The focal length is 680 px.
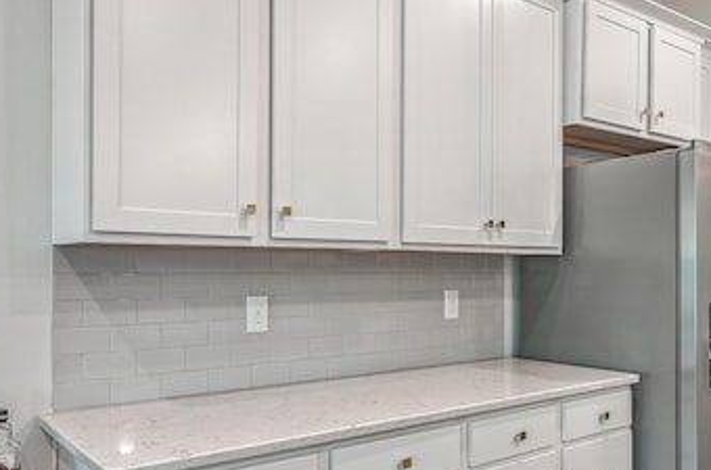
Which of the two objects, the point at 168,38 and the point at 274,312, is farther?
the point at 274,312

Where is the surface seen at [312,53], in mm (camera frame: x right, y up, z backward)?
(-131, 544, -2088)

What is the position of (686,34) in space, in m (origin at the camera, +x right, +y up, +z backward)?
(1.61, 0.97, -3.43)

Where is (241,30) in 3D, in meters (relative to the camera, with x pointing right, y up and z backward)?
(-0.32, 0.57, -1.93)

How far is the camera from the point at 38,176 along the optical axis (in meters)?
1.88

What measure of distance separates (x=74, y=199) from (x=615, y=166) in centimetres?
203

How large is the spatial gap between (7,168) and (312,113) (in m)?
0.86

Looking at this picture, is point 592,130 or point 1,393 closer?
point 1,393

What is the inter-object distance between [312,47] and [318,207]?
48cm

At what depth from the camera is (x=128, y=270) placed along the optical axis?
2008mm

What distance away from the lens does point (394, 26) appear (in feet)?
7.59

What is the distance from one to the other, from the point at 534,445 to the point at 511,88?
4.38ft

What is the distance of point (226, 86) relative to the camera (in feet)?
6.22

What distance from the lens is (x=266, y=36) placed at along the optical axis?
2.00 metres

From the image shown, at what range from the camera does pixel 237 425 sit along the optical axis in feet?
5.70

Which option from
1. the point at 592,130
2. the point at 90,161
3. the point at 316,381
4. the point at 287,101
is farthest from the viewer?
the point at 592,130

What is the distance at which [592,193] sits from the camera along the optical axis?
282cm

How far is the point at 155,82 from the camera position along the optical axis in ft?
5.83

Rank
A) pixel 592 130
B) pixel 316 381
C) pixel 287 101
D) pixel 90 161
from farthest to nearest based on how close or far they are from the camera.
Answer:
pixel 592 130 → pixel 316 381 → pixel 287 101 → pixel 90 161

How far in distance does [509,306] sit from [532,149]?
75 cm

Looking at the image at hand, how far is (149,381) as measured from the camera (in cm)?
202

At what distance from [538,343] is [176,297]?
5.47ft

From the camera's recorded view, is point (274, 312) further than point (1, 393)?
Yes
